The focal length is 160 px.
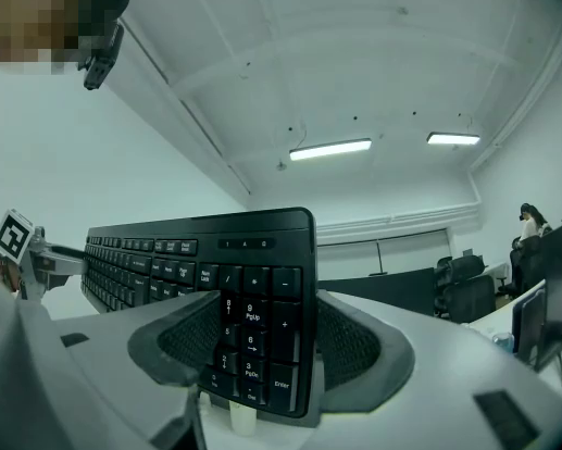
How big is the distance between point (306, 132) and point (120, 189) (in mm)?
2591

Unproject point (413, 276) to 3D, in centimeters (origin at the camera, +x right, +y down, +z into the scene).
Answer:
(46.1, 18.4, 48.7)

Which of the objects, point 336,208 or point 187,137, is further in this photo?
point 336,208

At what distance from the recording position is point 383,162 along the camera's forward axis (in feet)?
9.846

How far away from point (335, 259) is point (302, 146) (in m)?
2.382

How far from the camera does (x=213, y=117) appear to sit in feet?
6.971

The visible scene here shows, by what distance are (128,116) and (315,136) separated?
2642 millimetres

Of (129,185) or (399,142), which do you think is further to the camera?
(399,142)

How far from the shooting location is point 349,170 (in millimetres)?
3287

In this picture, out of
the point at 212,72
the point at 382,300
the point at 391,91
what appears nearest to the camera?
the point at 382,300

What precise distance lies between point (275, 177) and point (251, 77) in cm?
211.8

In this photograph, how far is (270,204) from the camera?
3658mm

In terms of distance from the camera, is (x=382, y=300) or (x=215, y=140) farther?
(x=215, y=140)

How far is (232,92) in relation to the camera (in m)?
1.783

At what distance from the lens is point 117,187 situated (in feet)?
2.824

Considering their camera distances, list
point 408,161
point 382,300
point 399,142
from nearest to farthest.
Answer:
point 382,300 < point 399,142 < point 408,161

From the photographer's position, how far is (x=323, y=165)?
3.196 metres

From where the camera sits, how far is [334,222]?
298.4cm

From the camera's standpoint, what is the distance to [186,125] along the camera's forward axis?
73.96 inches

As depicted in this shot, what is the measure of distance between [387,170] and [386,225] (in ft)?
4.111

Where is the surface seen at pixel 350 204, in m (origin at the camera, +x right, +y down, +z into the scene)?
(1.408, -0.392, 3.204)

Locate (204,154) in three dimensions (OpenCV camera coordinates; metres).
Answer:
(-1.232, -1.139, 2.362)

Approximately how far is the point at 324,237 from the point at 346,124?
2177 mm
